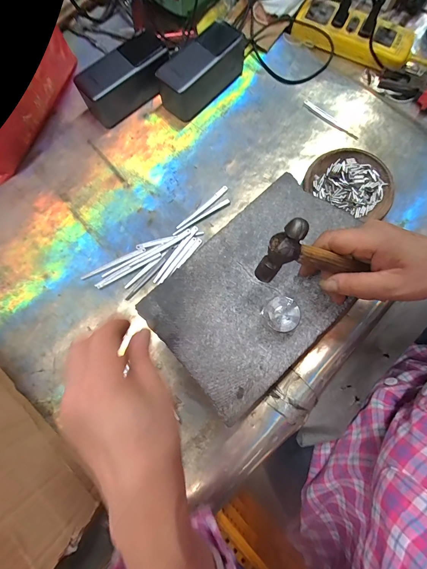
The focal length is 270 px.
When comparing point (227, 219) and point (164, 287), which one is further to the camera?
point (227, 219)

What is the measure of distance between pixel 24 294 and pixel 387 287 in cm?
40.7

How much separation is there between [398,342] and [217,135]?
377 millimetres

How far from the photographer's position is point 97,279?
1.154 feet

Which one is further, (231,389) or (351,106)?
(351,106)

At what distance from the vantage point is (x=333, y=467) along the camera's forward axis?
1.066 ft

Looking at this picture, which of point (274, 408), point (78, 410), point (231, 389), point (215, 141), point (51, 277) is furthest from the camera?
point (215, 141)

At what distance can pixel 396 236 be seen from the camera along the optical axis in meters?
0.225

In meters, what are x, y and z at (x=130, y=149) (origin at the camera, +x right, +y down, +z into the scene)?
(-0.120, -0.194, 0.394)

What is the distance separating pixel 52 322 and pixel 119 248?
0.123 meters

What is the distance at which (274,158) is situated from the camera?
38.6 cm

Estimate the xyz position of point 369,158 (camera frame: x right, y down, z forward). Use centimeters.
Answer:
(20.6, -16.6, 36.3)

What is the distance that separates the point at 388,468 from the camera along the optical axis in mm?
214

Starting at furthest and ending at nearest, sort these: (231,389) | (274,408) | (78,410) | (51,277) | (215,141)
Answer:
(215,141) → (51,277) → (274,408) → (231,389) → (78,410)

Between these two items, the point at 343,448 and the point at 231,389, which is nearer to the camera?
the point at 231,389

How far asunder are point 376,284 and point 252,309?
114 millimetres

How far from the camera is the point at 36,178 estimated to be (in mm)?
383

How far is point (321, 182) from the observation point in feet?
1.201

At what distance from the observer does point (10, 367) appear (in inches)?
12.98

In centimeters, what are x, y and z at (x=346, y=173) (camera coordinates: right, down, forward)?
(18.0, -15.0, 37.2)

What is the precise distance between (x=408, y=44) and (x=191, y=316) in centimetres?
49.6

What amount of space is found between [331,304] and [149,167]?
11.79 inches

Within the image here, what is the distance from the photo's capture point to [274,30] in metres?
0.417
